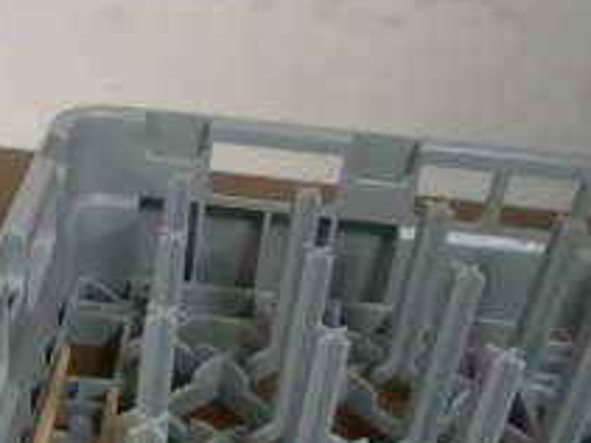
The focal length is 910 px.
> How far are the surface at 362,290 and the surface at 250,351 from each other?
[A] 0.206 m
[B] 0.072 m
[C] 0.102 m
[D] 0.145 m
B
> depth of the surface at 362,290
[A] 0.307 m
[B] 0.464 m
B
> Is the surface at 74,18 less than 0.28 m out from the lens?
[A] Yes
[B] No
B
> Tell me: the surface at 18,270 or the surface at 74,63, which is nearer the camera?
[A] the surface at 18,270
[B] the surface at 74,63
A
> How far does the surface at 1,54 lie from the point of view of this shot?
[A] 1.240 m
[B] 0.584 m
B
